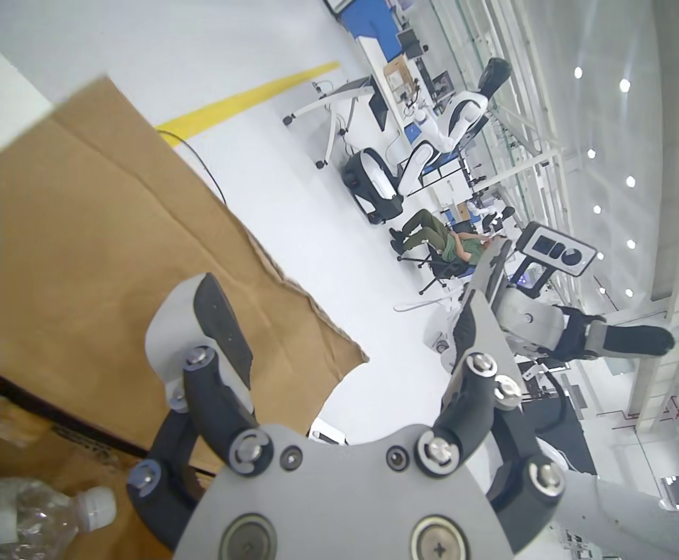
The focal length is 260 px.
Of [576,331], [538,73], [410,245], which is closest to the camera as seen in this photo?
[576,331]

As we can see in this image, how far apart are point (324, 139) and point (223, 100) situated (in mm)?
1091

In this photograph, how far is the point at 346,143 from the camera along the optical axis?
9.022ft

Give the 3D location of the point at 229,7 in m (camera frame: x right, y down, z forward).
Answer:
(-0.931, -2.166, 1.842)

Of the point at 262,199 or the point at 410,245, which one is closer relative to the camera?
the point at 262,199

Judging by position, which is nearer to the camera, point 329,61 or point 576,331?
point 576,331

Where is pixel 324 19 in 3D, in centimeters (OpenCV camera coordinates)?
(-37.0, -438.0, 399.8)

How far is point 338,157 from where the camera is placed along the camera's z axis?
8.165ft

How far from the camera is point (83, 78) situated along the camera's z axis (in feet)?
2.808

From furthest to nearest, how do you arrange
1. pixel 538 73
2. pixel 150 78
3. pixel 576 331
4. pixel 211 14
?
pixel 538 73 > pixel 211 14 > pixel 150 78 > pixel 576 331

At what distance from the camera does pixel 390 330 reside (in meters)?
2.179

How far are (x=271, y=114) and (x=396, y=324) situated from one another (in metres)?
1.978

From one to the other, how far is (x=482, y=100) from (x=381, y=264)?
1.538 meters

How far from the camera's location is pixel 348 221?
2.243 metres

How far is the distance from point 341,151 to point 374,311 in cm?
167.8

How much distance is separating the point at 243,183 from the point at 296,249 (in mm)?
471

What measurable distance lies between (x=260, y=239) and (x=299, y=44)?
279.8cm

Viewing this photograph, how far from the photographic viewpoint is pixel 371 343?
6.146 ft

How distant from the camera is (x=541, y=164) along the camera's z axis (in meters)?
6.571

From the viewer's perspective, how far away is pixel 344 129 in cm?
277.0

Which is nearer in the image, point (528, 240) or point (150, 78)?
point (528, 240)

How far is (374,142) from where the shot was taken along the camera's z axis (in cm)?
350.7

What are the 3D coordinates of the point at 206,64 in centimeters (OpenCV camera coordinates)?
(-84.3, -129.0, 143.1)
